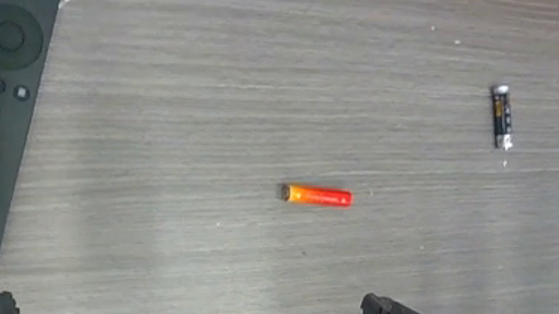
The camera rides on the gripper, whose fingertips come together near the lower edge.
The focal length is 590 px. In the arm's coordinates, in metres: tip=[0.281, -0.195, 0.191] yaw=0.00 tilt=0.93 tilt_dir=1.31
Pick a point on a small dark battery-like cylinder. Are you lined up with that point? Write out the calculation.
Small dark battery-like cylinder: at (498, 93)
Spot straight below the gripper: (84, 276)
Gap right in the image: about 0.275 m
Gap up in the image: about 0.121 m
Image right, in the arm's axes = (cos(yaw), sin(yaw)) = (cos(0.00), sin(0.00)) = (1.000, 0.000)
Image up, in the arm's axes = (-sin(yaw), cos(yaw)) = (0.000, 1.000)
Move = gap right * image right + gap up * image up = 0.275 * (1.000, 0.000) + 0.121 * (0.000, 1.000) = (0.275, 0.121) m
Target = tip + move = (0.281, -0.195) + (0.275, 0.121) = (0.556, -0.074) m
Length of the move = sqrt(0.275^2 + 0.121^2) = 0.300 m
Lined up (within 0.02 m)? 0.300 >= 0.02, so no
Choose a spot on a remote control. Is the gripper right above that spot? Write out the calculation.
Remote control: at (17, 3)
Spot straight below the gripper: (84, 276)
Gap right in the image: about -0.036 m
Gap up in the image: about 0.135 m
Image right, in the arm's axes = (cos(yaw), sin(yaw)) = (cos(0.00), sin(0.00)) = (1.000, 0.000)
Image up, in the arm's axes = (-sin(yaw), cos(yaw)) = (0.000, 1.000)
Move = gap right * image right + gap up * image up = -0.036 * (1.000, 0.000) + 0.135 * (0.000, 1.000) = (-0.036, 0.135) m
Target = tip + move = (0.281, -0.195) + (-0.036, 0.135) = (0.245, -0.060) m
Length of the move = sqrt((-0.036)^2 + 0.135^2) = 0.140 m
Lined up (within 0.02 m)? 0.140 >= 0.02, so no
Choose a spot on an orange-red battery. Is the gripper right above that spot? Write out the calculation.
Orange-red battery: at (299, 195)
Spot straight below the gripper: (84, 276)
Gap right in the image: about 0.123 m
Gap up in the image: about 0.046 m
Image right, in the arm's axes = (cos(yaw), sin(yaw)) = (cos(0.00), sin(0.00)) = (1.000, 0.000)
Image up, in the arm's axes = (-sin(yaw), cos(yaw)) = (0.000, 1.000)
Move = gap right * image right + gap up * image up = 0.123 * (1.000, 0.000) + 0.046 * (0.000, 1.000) = (0.123, 0.046) m
Target = tip + move = (0.281, -0.195) + (0.123, 0.046) = (0.404, -0.149) m
Length of the move = sqrt(0.123^2 + 0.046^2) = 0.131 m
Lined up (within 0.02 m)? 0.131 >= 0.02, so no
